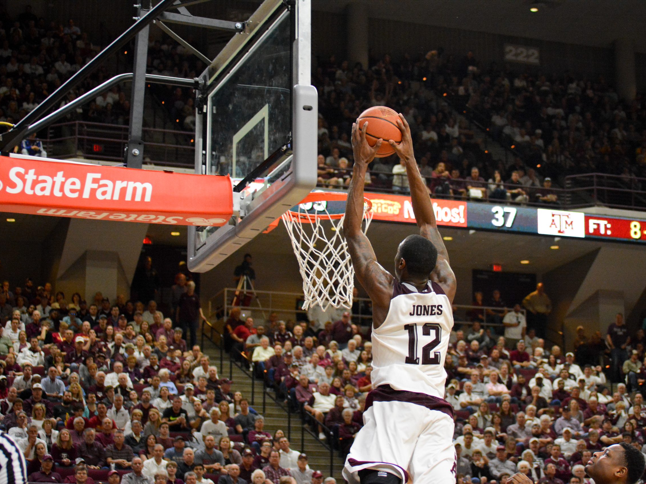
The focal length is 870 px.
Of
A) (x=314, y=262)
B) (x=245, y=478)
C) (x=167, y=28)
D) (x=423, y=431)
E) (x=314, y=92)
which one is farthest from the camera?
(x=245, y=478)

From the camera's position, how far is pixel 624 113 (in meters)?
22.5

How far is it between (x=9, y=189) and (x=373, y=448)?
2.94 m

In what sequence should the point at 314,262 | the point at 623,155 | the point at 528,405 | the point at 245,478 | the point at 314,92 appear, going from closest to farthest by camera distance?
the point at 314,92 < the point at 314,262 < the point at 245,478 < the point at 528,405 < the point at 623,155

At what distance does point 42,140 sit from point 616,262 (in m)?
12.0

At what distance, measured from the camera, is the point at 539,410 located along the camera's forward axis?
13.7 m

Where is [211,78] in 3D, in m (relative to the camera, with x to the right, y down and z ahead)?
(-0.82, -1.21, 6.46)

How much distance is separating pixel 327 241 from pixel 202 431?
3.64 metres

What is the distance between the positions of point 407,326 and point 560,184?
57.0 ft

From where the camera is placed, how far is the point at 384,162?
60.6ft

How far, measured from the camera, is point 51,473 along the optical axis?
31.0 feet

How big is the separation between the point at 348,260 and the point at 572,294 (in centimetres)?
1145

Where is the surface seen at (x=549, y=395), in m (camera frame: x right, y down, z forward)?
(3.74, 2.53, 14.31)

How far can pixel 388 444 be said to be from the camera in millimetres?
3633

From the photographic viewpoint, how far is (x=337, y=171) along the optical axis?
16279 mm

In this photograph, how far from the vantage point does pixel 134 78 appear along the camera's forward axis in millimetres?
5905

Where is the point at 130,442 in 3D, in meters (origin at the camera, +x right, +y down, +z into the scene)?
(-2.32, 2.41, 10.50)

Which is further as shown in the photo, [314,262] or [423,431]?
[314,262]

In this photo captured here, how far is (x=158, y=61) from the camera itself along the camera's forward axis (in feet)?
59.9

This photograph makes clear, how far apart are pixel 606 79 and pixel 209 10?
36.6 feet

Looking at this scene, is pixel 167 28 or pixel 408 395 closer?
pixel 408 395

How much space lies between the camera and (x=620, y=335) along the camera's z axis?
18024mm
